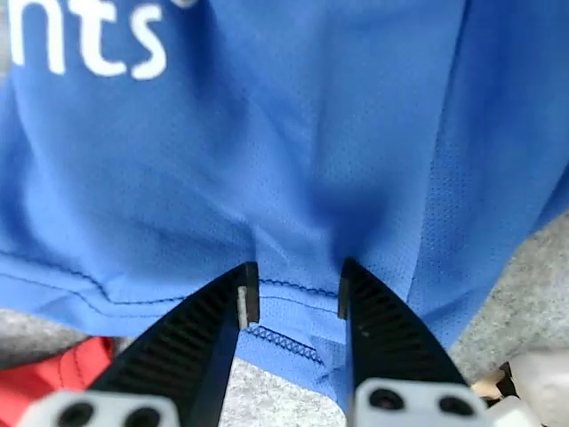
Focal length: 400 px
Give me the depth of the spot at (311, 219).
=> 12.4cm
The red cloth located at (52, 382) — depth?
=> 15.4cm
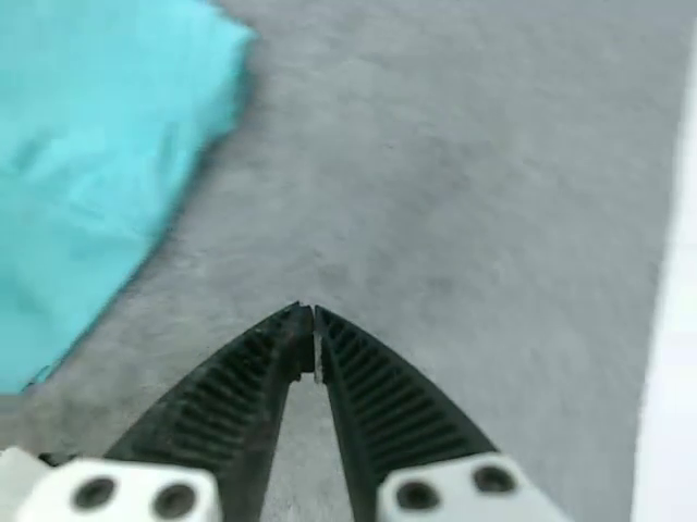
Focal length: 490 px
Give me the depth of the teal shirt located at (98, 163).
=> 26.5cm
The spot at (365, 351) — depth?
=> 11.6cm
